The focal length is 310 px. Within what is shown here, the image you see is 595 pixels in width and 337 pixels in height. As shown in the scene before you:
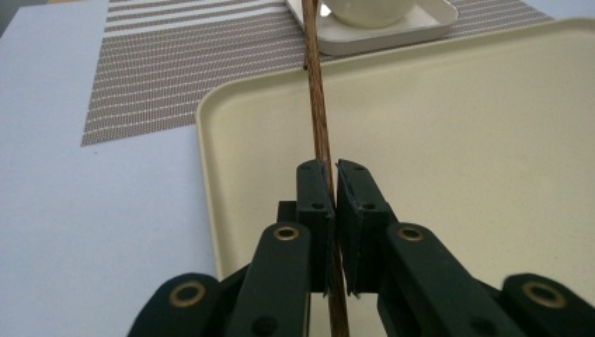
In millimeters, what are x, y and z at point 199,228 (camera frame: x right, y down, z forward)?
(-54, 33, 168)

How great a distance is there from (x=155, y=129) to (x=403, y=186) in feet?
0.567

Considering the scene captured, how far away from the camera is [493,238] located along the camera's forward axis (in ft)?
0.524

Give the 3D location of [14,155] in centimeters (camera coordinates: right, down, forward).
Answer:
(-19.1, -0.9, 20.4)

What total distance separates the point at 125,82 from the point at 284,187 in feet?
0.579

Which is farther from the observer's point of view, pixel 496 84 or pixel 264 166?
pixel 496 84

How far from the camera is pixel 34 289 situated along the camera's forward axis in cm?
14.8

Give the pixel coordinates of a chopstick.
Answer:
[319, 118]

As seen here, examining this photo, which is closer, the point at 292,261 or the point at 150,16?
the point at 292,261

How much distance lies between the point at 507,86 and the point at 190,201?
0.252m

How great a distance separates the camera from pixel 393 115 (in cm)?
21.9

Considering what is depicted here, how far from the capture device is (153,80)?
25.3 centimetres

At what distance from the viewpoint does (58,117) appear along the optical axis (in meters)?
0.227

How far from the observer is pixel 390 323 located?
0.222 feet

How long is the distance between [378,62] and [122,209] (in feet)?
0.706

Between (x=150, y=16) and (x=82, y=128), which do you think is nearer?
(x=82, y=128)

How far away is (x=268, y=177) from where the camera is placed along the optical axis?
0.185m

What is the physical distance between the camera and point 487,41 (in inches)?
10.61
